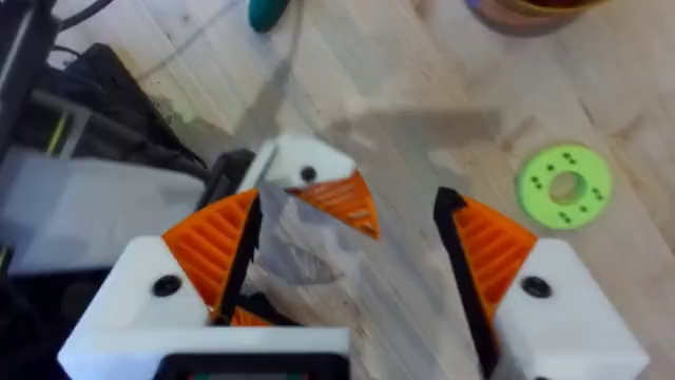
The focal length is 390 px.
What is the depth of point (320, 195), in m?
0.27
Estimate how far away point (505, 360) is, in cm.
9.3
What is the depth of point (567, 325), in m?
0.09
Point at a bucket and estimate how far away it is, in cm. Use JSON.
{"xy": [519, 17], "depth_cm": 34.0}
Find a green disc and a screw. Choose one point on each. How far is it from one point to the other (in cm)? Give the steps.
Green disc: pixel (565, 211), depth ≈ 39.5 cm
Screw: pixel (535, 286), depth ≈ 10.5 cm
Difference across the image ≈ 17.7 cm
Depth difference = 39.5 - 10.5 = 29.0 cm
Total distance = √(difference across the image² + depth difference²) = √(17.7² + 29.0²) = 34.0 cm
